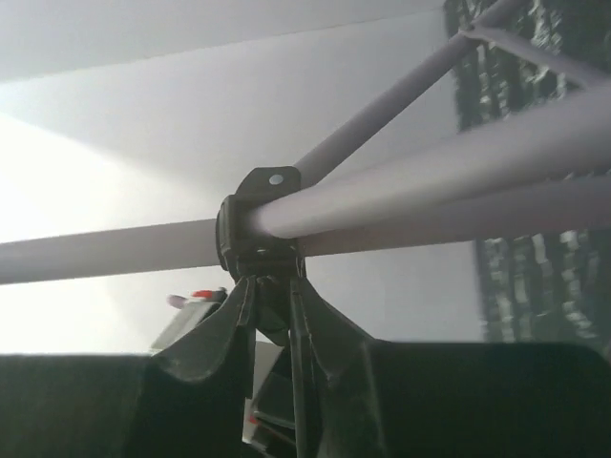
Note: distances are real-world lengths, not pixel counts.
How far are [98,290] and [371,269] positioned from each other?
490mm

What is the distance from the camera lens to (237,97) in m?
0.716

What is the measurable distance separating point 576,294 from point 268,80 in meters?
0.551

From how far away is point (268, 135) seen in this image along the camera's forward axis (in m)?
0.710

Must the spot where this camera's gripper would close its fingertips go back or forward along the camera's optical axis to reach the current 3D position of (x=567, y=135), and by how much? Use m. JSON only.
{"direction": "back", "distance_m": 0.081}

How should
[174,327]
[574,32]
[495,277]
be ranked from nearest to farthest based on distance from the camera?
[174,327] < [574,32] < [495,277]

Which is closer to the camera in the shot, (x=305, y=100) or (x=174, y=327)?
(x=174, y=327)

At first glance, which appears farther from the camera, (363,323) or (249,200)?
(363,323)

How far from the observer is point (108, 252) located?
15.7 centimetres

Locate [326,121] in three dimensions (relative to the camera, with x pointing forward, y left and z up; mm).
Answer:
(701, -33, 180)

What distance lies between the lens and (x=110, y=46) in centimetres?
69.1

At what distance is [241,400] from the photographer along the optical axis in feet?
0.244

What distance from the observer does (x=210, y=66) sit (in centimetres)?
72.1

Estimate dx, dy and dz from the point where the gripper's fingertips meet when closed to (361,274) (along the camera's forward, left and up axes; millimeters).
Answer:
(546, -102, -55)

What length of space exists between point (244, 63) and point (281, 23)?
0.090 meters

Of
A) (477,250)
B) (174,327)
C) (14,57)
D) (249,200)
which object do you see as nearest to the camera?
(249,200)

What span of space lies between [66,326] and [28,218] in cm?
22.0

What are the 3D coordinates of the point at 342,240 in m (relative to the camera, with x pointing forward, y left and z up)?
(0.145, -0.012, -0.004)

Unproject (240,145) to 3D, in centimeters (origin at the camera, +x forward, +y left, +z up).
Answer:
(71.5, 11.4, 14.5)

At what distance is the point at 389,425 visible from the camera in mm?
32

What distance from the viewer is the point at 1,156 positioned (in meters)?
0.758

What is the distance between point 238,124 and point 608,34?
1.752ft

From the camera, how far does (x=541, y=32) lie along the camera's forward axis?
0.374m

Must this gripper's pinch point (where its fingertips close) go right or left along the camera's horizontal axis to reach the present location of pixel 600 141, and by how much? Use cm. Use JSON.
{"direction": "right", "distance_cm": 5.6}

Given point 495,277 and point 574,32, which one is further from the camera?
point 495,277

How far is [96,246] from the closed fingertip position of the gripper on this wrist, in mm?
73

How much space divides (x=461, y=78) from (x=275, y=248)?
55.1cm
